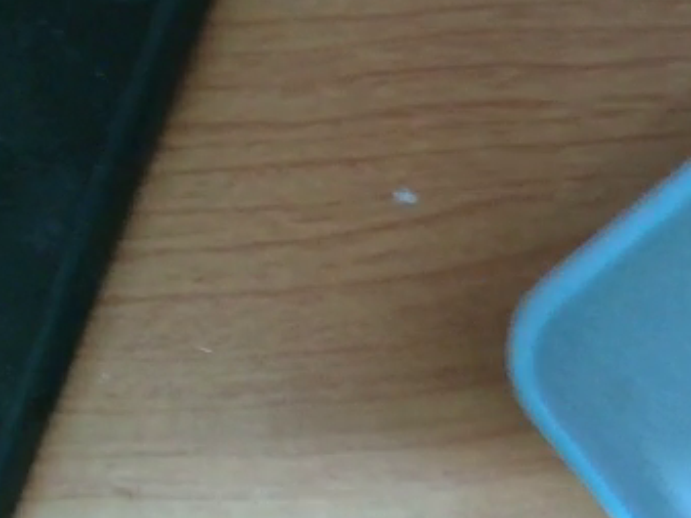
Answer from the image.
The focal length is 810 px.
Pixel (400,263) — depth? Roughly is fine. Around 0.13 m
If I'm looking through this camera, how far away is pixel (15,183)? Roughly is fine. Around 0.13 m
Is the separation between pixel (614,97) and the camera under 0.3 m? Yes
